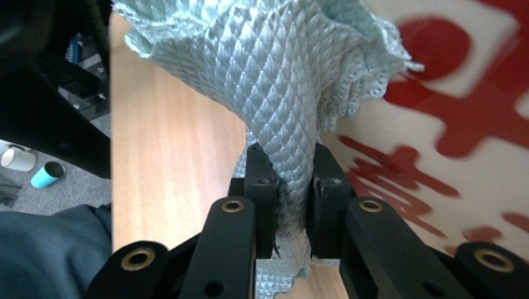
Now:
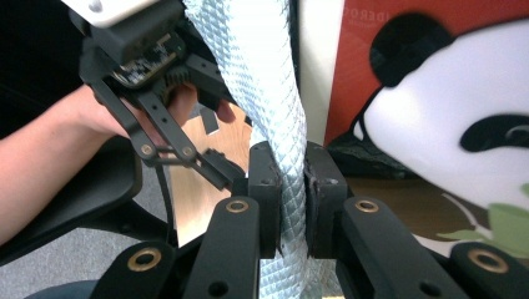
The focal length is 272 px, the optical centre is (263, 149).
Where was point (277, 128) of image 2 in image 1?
moved
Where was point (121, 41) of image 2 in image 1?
out of view
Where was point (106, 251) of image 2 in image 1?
hidden
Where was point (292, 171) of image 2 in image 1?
moved
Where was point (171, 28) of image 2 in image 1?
out of view
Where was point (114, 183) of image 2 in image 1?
out of view
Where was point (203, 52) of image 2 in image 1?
out of view
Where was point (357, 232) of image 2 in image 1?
on the gripper
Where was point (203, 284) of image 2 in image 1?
on the gripper
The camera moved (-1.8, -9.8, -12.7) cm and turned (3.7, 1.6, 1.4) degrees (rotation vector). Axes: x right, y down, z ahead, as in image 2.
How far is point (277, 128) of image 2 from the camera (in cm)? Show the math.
Match in image 1: it moved, so can't triangulate
Depth by eye ≈ 8.0 cm
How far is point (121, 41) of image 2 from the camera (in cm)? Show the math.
Match in image 1: out of view, so can't triangulate
Depth by eye ≈ 13.9 cm
